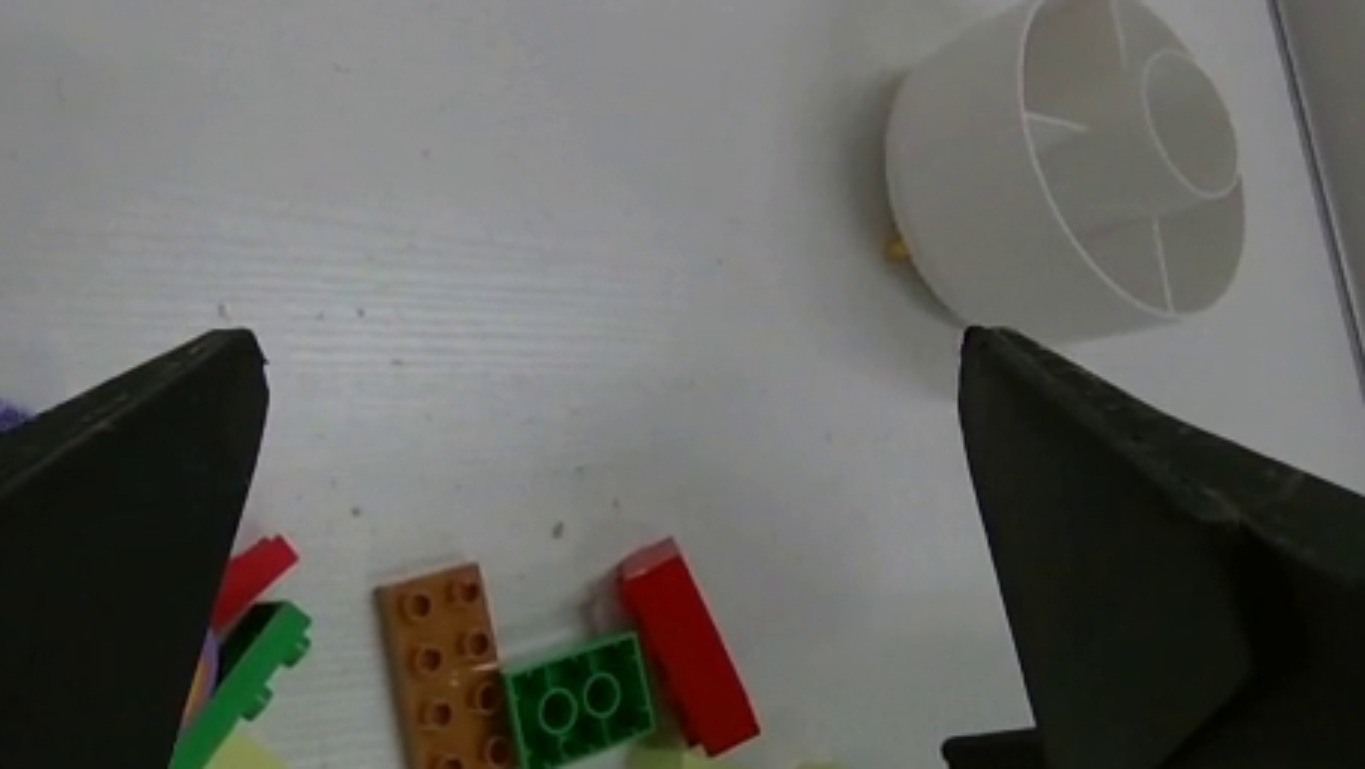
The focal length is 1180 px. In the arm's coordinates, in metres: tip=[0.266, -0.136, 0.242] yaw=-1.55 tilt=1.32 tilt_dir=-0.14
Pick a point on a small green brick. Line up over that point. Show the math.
Small green brick: pixel (576, 704)
Where the gripper would land: (187, 543)
Error right in the image ≈ 0.119 m
Error up in the image ≈ -0.042 m
Image right, in the arm's axes = (cos(yaw), sin(yaw)) = (cos(-1.55), sin(-1.55)) = (0.021, -1.000)
Image up, in the arm's axes = (-sin(yaw), cos(yaw)) = (1.000, 0.021)
Move = error right × image right + error up × image up = 0.119 × (0.021, -1.000) + (-0.042) × (1.000, 0.021) = (-0.040, -0.120) m
Goal = tip + move = (0.266, -0.136) + (-0.040, -0.120) = (0.226, -0.256) m
Distance to move = √((-0.040)² + (-0.120)²) = 0.126 m
Lined up to begin with (within 0.02 m)? 0.126 ≥ 0.02, so no
